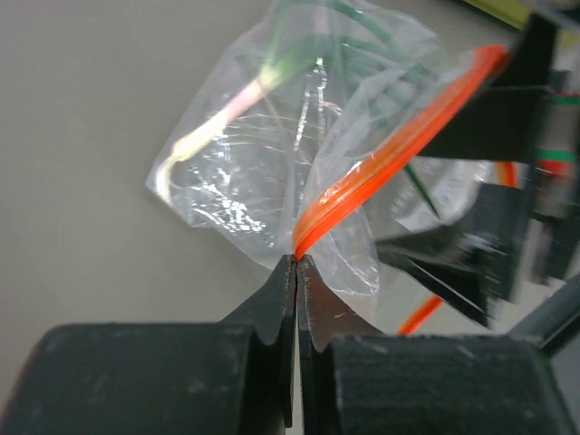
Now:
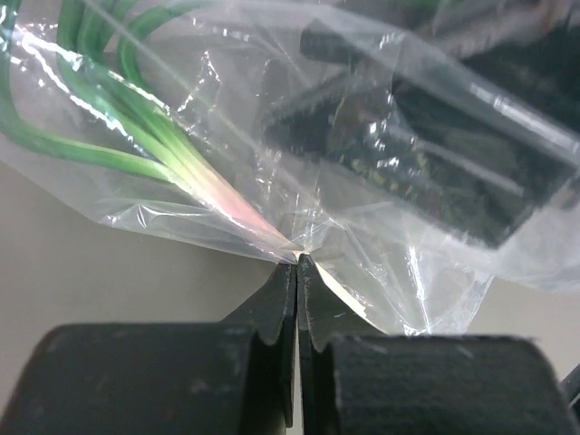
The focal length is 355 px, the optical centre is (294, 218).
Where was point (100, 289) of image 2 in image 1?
[136, 295]
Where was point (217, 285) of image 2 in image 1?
[203, 289]
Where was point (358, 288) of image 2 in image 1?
hidden
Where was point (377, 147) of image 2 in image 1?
moved
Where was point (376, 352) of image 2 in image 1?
on the gripper
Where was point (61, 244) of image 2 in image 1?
[114, 271]
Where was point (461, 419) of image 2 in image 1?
on the gripper
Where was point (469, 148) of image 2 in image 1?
moved
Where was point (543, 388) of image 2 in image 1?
on the gripper
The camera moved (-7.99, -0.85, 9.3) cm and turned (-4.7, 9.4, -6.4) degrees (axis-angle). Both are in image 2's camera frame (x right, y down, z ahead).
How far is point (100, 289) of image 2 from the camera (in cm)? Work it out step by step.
Match in image 1: (136, 295)
Lens distortion: small
Corrected for the turn = (136, 295) rotated by (4.7, -9.4, 6.4) degrees = (56, 248)
Parallax in x = 56 - 100 = -44 px
Pixels from centre = 56 - 294 = -238 px
Depth = (focal length * move right - pixels from centre * move ahead) / parallax = (355 * (-7.99) - (-238) * 9.3) / (-44) = (-2836.45 - (-2213.4)) / (-44) = -623.05 / (-44) = 14.2 cm
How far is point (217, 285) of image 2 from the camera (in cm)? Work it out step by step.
Match in image 1: (203, 289)
Lens distortion: small
Corrected for the turn = (203, 289) rotated by (4.7, -9.4, 6.4) degrees = (133, 248)
Parallax in x = 133 - 217 = -84 px
Pixels from centre = 133 - 294 = -161 px
Depth = (focal length * move right - pixels from centre * move ahead) / parallax = (355 * (-7.99) - (-161) * 9.3) / (-84) = (-2836.45 - (-1497.3)) / (-84) = -1339.15 / (-84) = 15.9 cm
